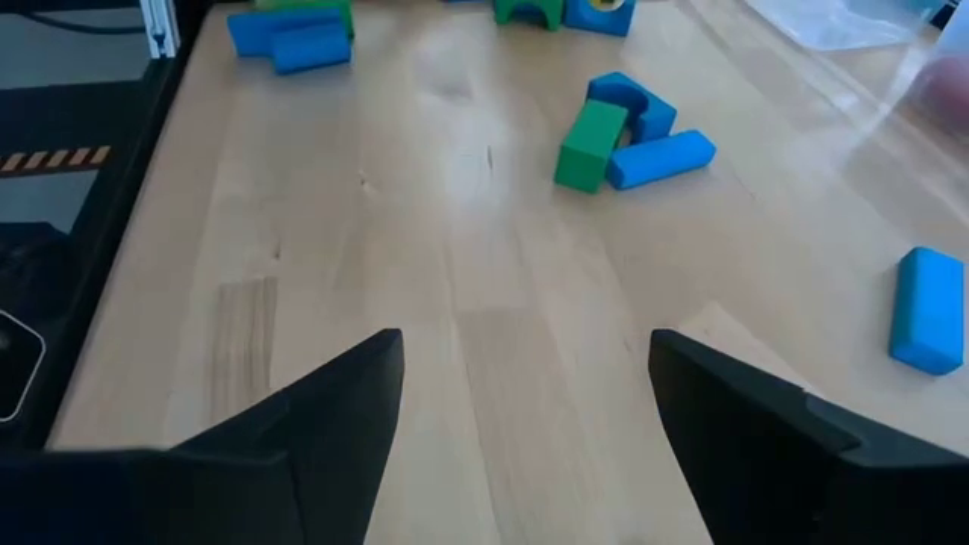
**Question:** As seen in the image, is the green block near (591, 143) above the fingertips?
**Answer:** Yes.

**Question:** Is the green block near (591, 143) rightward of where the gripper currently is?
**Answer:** Yes.

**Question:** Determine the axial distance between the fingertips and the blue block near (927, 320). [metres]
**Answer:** Roughly 0.126 metres.

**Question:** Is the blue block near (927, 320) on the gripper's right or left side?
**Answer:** Right.

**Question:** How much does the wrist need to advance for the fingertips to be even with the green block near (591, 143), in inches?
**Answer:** Roughly 8.7 inches.

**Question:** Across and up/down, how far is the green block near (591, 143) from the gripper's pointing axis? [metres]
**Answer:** 0.056 metres right, 0.023 metres up.

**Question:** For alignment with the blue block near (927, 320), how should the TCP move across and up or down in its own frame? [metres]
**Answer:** 0.213 metres right, 0.053 metres down.

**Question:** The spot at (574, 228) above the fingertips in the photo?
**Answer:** Yes.

